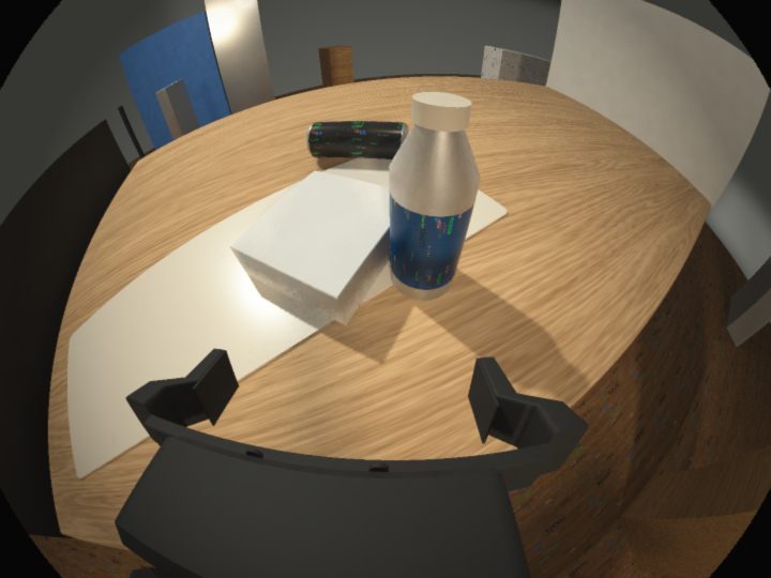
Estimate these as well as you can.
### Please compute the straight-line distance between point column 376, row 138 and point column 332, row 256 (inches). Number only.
7.9

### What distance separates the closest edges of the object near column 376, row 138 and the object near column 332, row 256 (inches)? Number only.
3.2

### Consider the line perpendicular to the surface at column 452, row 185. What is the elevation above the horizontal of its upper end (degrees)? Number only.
26

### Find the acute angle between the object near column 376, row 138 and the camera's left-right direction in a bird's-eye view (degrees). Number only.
10

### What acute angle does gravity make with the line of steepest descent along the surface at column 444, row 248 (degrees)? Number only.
0

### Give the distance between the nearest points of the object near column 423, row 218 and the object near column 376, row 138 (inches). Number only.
6.0

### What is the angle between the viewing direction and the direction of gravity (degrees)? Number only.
35

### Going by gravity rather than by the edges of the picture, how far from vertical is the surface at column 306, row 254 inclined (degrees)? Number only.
90

